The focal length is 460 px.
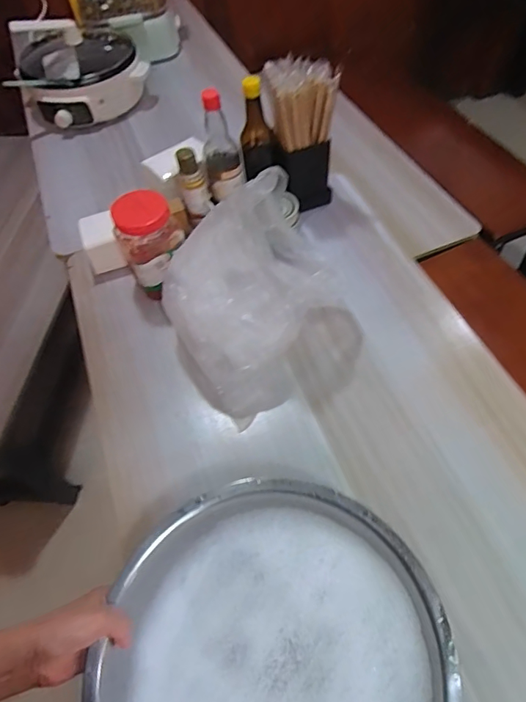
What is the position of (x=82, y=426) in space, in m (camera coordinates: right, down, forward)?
(-0.589, 0.247, 1.538)

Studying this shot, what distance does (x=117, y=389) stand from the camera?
767 millimetres

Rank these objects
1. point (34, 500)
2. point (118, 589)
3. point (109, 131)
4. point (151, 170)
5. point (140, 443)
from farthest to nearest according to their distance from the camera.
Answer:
point (34, 500), point (109, 131), point (151, 170), point (140, 443), point (118, 589)

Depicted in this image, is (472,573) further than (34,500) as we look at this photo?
No

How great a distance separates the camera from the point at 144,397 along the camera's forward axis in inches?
29.58

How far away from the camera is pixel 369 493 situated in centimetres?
67.2

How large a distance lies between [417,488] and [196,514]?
0.343 metres

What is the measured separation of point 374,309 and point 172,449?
1.385 feet

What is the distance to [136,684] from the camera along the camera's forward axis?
45.8cm

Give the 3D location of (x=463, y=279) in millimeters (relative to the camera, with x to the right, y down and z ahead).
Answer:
(529, -188, 1195)

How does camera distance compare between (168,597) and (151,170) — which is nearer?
(168,597)

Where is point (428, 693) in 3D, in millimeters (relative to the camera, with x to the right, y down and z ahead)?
(154, 318, 415)

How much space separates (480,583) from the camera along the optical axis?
0.593 m

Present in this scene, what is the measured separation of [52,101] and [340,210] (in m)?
0.838

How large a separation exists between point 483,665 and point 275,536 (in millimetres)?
316

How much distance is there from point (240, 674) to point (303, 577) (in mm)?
108

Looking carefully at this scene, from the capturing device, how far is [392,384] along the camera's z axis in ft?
2.384

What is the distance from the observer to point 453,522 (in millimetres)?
635

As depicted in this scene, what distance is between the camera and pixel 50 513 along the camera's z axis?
4.604 feet

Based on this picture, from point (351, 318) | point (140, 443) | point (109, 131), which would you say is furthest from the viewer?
point (109, 131)

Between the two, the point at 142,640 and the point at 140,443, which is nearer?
the point at 142,640

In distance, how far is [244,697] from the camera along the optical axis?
44.6 centimetres

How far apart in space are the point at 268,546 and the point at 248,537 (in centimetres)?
2.5
